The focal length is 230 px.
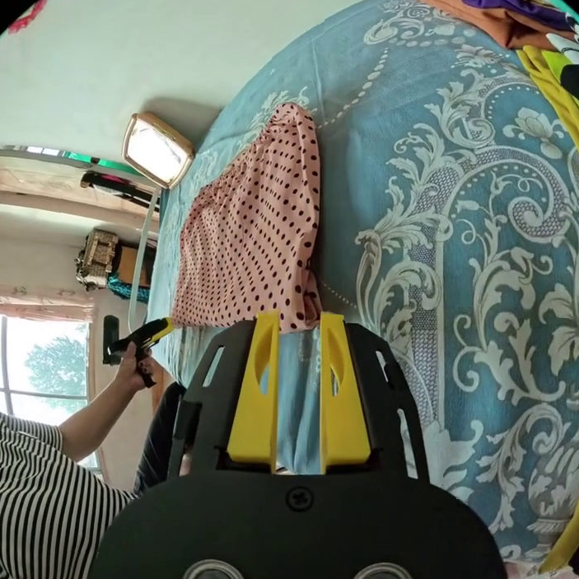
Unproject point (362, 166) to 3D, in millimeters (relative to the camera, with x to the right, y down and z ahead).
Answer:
(87, -152, 257)

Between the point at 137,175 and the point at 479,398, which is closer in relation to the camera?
the point at 479,398

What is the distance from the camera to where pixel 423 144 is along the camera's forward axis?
19.8cm

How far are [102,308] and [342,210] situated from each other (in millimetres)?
3955

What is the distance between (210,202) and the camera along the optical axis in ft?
2.073

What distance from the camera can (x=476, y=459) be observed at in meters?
0.103

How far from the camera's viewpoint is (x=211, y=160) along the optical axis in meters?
0.802

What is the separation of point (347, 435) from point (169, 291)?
98.1cm

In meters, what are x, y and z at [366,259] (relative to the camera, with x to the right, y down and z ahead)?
(0.079, -0.033, 0.231)

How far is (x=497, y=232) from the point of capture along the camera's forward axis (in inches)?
5.37

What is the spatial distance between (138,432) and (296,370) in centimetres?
445.7

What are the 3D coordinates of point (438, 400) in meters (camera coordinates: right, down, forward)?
(0.117, 0.083, 0.143)

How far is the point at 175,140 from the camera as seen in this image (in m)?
0.945

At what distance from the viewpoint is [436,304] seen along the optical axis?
0.167 meters

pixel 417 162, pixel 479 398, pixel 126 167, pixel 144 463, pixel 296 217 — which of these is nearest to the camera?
pixel 479 398

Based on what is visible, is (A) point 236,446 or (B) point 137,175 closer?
(A) point 236,446

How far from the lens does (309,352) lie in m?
0.259

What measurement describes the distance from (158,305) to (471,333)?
46.88 inches

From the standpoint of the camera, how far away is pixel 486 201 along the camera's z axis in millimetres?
146

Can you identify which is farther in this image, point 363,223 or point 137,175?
point 137,175

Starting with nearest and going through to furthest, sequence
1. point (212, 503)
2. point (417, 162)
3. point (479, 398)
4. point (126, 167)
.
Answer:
1. point (212, 503)
2. point (479, 398)
3. point (417, 162)
4. point (126, 167)

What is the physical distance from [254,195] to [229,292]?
0.184 meters

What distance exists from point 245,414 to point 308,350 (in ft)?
0.655
